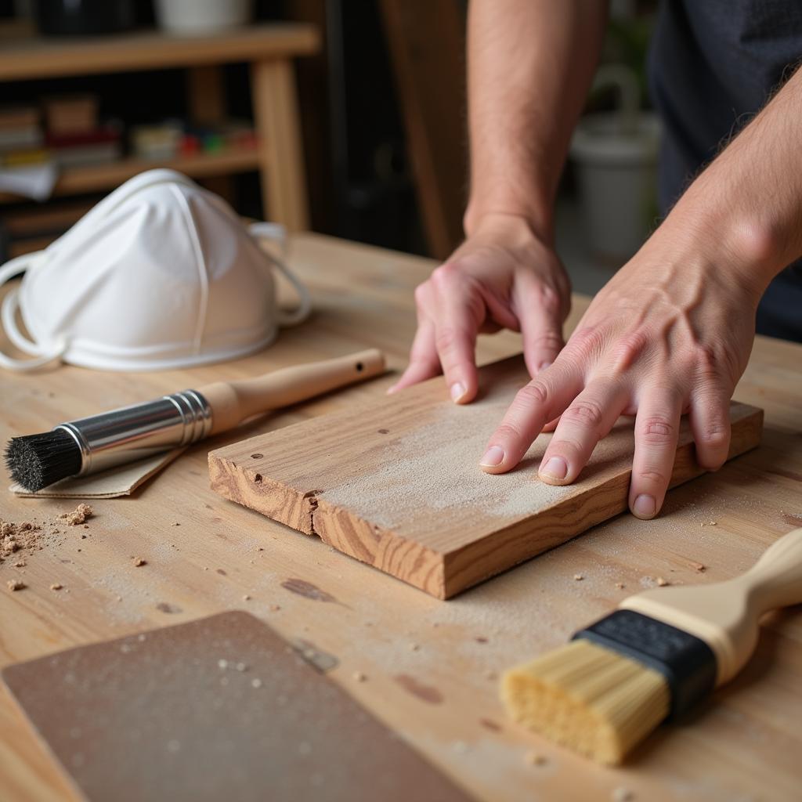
What's the distance to the sanded wood plank from the camera position?
(a) 27 in (b) 55 in
a

What's the distance to the white container in background at (x=616, y=171) from the camera position?
(a) 211 in (b) 102 in (c) 71 in (d) 146 in
b

What's the distance to the point at (x=782, y=585) from the camera position?
(a) 24 in (b) 49 in
a

What's the distance to the point at (x=104, y=234) from the camera position?
(a) 35 in (b) 19 in
a

What's the distance to the point at (x=500, y=251) from the camera position?
(a) 20 in (b) 35 in
b

What's the distance to the point at (x=269, y=617) from the camera position?
(a) 15 in (b) 24 in
b

